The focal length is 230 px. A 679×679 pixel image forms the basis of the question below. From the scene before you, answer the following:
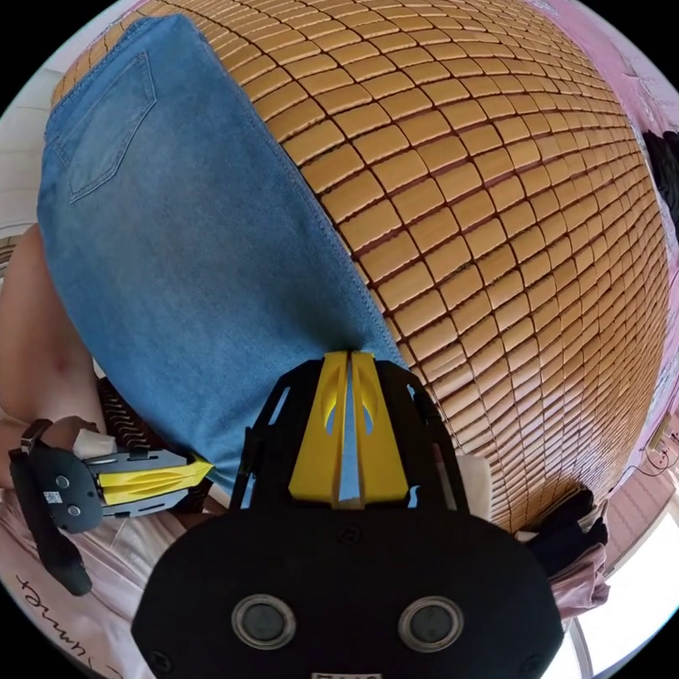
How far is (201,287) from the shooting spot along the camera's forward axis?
14.0cm

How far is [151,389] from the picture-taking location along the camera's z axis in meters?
0.162

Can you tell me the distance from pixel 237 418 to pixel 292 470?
0.134 metres

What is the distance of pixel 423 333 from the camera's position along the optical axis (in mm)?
170

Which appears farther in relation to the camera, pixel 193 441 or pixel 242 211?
pixel 193 441

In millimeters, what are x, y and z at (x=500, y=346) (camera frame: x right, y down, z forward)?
(144, 4, 179)

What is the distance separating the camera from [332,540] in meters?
0.040

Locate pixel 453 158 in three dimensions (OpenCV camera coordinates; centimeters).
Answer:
(8.1, -13.4, 12.9)

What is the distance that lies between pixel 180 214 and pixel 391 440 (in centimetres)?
17.4

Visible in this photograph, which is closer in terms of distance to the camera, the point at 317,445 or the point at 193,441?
the point at 317,445

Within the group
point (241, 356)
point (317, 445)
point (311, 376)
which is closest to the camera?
point (317, 445)

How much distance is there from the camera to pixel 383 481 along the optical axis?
0.058 meters

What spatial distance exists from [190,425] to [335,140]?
25.1 centimetres

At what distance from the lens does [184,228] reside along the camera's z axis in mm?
124

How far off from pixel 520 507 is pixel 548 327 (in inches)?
14.48

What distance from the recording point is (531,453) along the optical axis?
23.5 cm

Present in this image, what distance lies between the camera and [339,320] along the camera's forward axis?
0.502 ft

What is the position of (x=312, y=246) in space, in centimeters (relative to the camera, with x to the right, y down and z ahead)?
(-1.6, -5.7, 13.6)

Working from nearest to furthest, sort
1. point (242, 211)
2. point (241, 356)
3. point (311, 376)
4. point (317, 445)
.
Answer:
1. point (317, 445)
2. point (311, 376)
3. point (242, 211)
4. point (241, 356)

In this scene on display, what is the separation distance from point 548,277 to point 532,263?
0.091 ft

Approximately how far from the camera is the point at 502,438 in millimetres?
216

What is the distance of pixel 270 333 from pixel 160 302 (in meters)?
0.086
